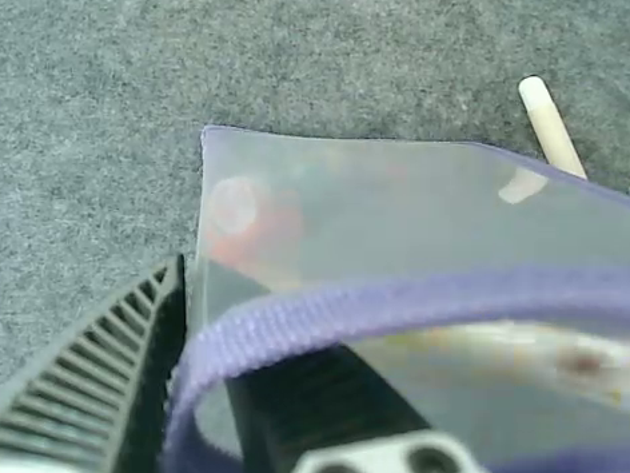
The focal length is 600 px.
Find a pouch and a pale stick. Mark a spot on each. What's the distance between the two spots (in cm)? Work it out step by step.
Pouch: pixel (383, 217), depth ≈ 26.0 cm
Pale stick: pixel (546, 126), depth ≈ 27.6 cm
Difference in the image plane ≈ 8.8 cm
Depth difference = 27.6 − 26.0 = 1.6 cm
Total distance = √(difference in the image plane² + depth difference²) = √(8.8² + 1.6²) = 8.9 cm
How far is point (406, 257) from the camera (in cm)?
25.0
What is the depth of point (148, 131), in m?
0.293
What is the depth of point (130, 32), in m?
0.306
